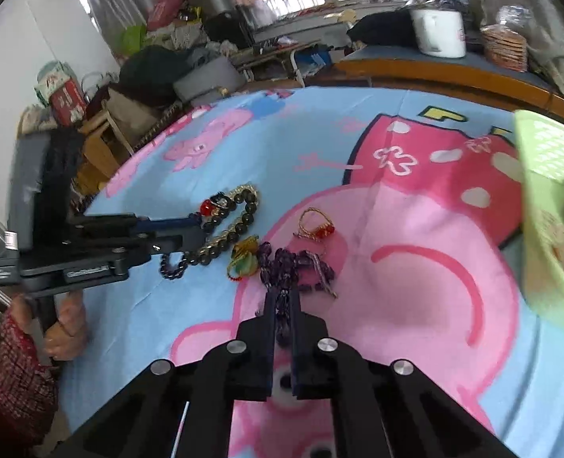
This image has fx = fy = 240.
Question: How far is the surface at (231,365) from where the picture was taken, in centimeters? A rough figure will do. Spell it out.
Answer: seven centimetres

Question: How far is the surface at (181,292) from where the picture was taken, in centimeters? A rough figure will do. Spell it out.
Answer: seventeen centimetres

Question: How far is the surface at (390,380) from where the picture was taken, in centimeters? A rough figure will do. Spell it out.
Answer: six centimetres

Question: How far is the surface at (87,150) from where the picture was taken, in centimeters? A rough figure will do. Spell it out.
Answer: one hundred four centimetres

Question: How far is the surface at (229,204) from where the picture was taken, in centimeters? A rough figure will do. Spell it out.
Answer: twenty-one centimetres

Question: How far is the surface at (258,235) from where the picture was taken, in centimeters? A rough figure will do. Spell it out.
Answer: eighteen centimetres

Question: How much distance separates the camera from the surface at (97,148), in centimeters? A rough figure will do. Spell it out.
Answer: one hundred nine centimetres

